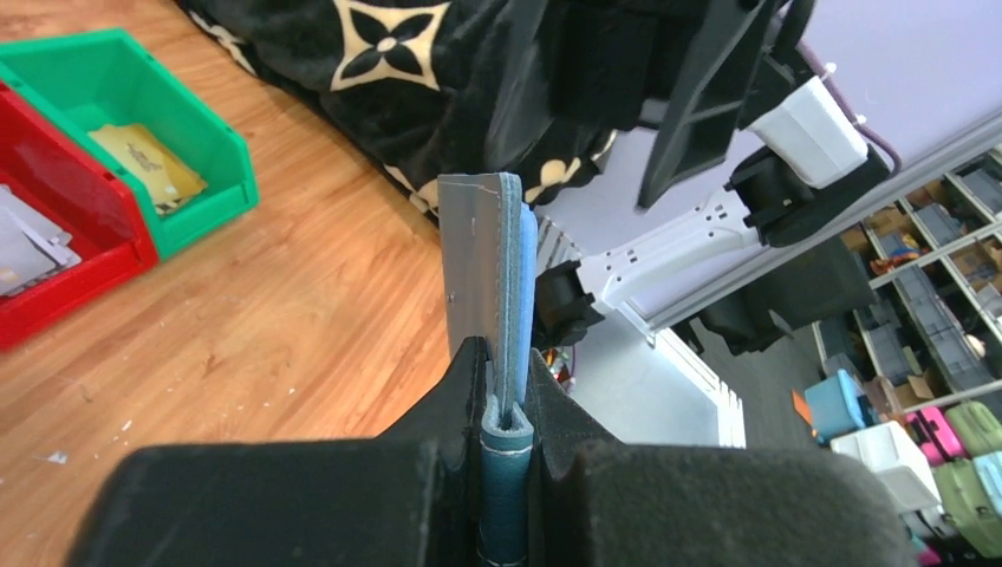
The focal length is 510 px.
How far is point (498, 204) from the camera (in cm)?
10.9
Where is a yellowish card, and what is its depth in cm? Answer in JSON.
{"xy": [144, 156], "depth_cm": 47.4}
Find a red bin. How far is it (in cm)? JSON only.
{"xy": [57, 177], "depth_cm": 38.6}
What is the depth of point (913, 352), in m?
4.42
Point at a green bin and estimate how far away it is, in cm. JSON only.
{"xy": [89, 77], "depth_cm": 44.7}
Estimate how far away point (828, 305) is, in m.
2.30
